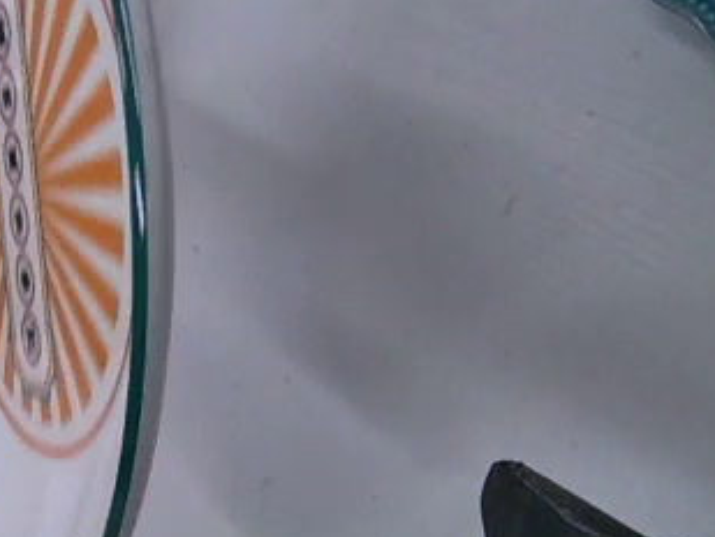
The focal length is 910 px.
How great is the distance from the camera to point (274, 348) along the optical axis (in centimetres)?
39.3

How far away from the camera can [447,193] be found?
0.354m

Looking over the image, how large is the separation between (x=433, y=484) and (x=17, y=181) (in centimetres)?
19.0

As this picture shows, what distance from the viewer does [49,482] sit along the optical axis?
18.9 centimetres

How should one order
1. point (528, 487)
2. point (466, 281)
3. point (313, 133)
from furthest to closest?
point (313, 133), point (466, 281), point (528, 487)

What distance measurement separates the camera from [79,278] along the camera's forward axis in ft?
0.574

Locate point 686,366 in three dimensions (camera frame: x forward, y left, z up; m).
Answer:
(0.281, -0.098, -0.030)

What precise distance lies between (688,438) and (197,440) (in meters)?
0.220

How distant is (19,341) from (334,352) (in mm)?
180

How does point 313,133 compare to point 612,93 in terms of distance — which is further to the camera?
point 313,133

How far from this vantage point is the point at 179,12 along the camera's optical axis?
49.4 centimetres

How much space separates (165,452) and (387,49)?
8.15 inches

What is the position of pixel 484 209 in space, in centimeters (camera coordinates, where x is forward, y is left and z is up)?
(34.1, -4.5, 2.1)

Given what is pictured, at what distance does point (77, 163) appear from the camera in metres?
0.173

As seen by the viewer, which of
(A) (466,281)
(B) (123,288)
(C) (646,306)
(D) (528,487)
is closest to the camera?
(D) (528,487)

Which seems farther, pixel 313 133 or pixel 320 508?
pixel 313 133

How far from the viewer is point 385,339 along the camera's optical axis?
0.356 m

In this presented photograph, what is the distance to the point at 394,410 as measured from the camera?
1.131 ft

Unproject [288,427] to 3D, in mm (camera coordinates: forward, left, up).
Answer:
(377, 29, -67)

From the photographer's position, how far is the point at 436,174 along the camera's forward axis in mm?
359

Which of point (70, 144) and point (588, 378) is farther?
point (588, 378)

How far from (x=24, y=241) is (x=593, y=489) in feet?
0.624

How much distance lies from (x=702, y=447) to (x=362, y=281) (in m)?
0.147
